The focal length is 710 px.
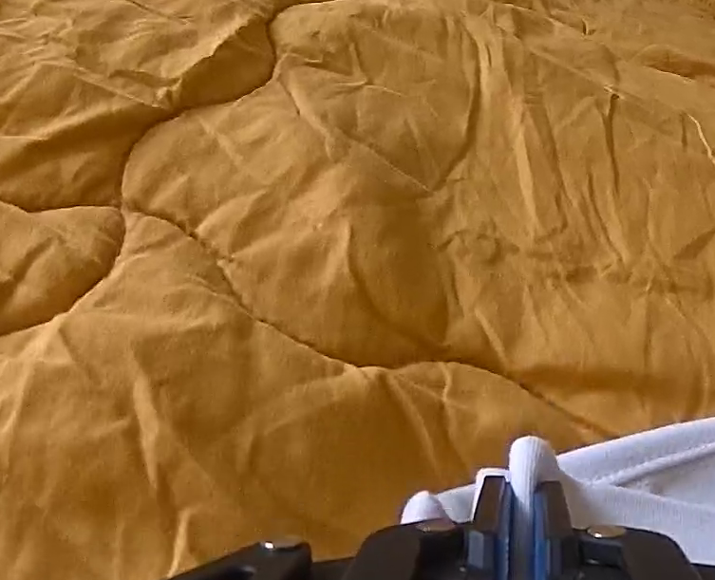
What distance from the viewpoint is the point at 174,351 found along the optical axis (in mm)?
168

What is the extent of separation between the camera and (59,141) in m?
0.21

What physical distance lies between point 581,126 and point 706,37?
1.295ft

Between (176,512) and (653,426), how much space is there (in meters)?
0.14

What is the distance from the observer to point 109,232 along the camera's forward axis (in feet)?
0.64

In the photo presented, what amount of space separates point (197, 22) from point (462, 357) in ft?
0.59

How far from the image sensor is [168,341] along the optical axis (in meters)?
0.17

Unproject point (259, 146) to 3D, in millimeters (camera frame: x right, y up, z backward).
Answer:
(-34, 47, -234)

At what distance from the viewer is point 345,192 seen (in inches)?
8.79

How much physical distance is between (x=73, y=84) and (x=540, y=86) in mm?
212

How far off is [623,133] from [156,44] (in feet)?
0.71

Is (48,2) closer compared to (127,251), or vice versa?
(127,251)

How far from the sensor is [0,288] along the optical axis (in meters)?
0.17

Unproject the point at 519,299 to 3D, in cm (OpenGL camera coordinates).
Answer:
(5.2, -0.3, -22.6)

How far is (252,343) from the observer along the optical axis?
178mm

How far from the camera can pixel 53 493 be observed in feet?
0.44

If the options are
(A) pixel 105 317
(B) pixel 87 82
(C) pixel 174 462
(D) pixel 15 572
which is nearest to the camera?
(D) pixel 15 572

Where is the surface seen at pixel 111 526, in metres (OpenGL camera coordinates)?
(-0.052, -0.046, -0.134)

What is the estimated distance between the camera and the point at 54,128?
8.25 inches

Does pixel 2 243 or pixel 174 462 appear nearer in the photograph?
pixel 174 462

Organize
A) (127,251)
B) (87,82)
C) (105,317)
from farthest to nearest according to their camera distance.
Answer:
(87,82) > (127,251) > (105,317)

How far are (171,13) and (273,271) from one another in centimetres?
14.8

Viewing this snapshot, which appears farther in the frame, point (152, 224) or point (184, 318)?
point (152, 224)
